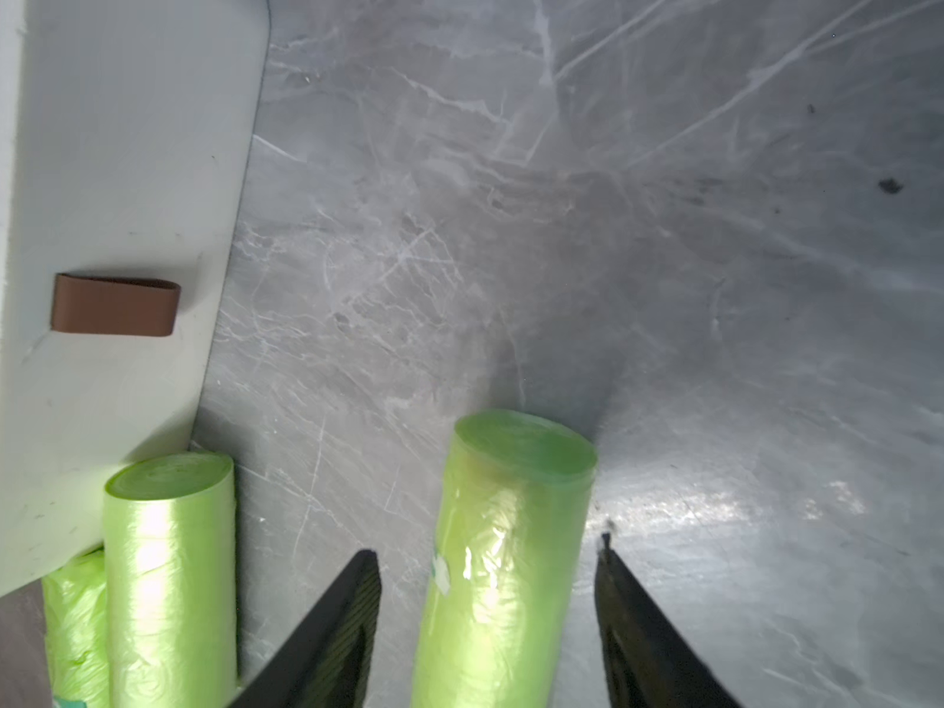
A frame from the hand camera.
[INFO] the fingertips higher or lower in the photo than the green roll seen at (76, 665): higher
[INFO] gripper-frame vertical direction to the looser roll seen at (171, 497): down
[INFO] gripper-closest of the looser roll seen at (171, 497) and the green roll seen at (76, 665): looser roll
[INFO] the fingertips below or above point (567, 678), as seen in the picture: above
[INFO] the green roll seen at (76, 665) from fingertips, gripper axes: 0.206 m to the left; 0.134 m down; 0.047 m forward
